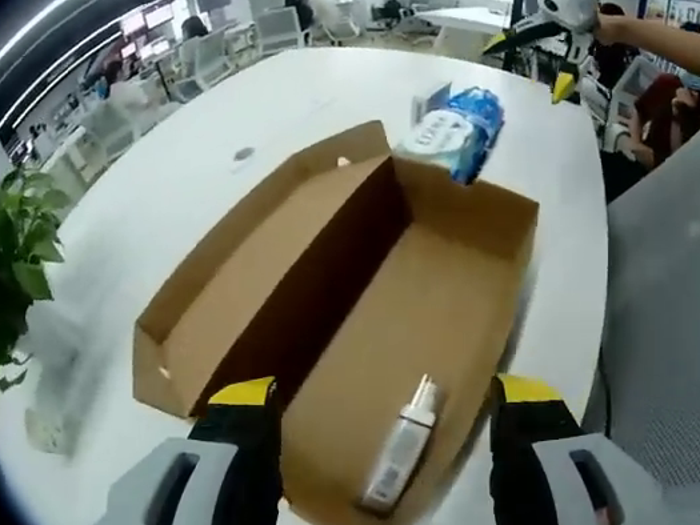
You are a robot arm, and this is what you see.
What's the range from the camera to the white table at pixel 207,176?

44.7 cm

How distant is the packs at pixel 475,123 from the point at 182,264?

42.0 cm

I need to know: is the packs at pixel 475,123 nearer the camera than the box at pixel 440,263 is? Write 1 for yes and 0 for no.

0

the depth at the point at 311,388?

23.4 cm

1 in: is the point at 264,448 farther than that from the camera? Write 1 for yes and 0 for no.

1

